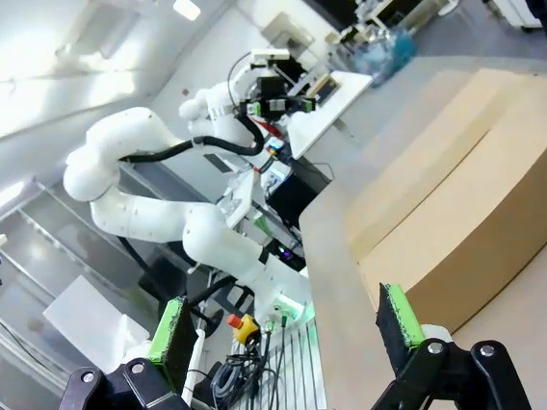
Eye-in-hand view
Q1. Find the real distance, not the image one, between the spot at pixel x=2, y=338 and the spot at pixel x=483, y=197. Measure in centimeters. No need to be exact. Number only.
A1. 306

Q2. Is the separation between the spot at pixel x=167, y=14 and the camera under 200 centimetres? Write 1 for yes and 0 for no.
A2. 0

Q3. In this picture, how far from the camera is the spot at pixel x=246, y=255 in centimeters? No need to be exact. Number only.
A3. 85

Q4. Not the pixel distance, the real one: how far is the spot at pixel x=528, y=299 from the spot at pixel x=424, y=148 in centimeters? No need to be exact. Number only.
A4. 27

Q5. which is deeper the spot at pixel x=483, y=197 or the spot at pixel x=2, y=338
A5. spot at pixel x=2, y=338

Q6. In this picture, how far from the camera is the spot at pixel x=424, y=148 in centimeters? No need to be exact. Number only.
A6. 48

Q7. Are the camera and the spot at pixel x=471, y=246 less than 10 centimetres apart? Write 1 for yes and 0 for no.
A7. 0

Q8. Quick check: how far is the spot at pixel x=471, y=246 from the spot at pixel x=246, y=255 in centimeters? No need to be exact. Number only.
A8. 61

